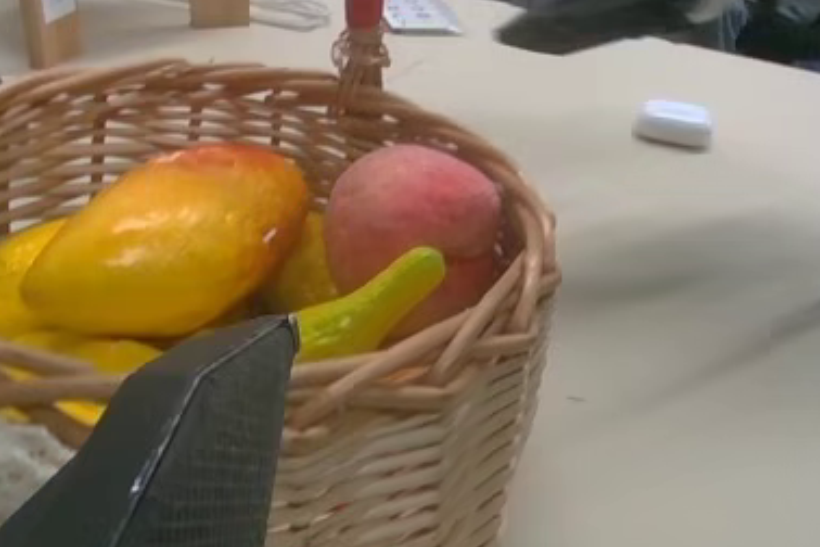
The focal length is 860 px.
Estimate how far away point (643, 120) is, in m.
0.595
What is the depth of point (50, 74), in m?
0.297
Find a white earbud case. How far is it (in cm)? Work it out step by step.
Position in the image: (677, 120)
Endpoints: (635, 119), (713, 130)
Apparent span = sqrt((713 - 635)^2 + (130 - 119)^2) = 79 px
Real span: about 5.3 cm
Depth = focal length * real span / apparent span = 860 * 5.3 / 79 = 57.7 cm
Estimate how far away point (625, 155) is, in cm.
56.6
